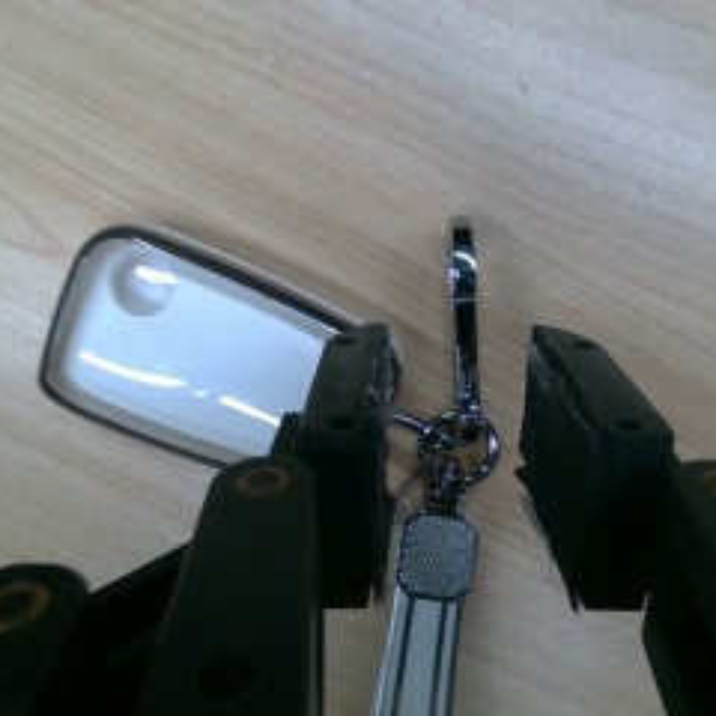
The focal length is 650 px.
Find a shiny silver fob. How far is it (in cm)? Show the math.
Pixel: (180, 359)
Endpoints: (145, 440), (229, 258)
Span in the image = √((229 − 145)² + (440 − 258)²) = 200 px
Physical span ≈ 4.1 cm
Distance from the camera = focal length × physical span ÷ span in the image = 650 × 4.1 ÷ 200 = 13.3 cm
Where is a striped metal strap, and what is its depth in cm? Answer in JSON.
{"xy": [425, 613], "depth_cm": 11.9}
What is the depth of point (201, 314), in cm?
12.9
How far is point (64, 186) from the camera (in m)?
0.136
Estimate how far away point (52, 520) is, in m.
0.144
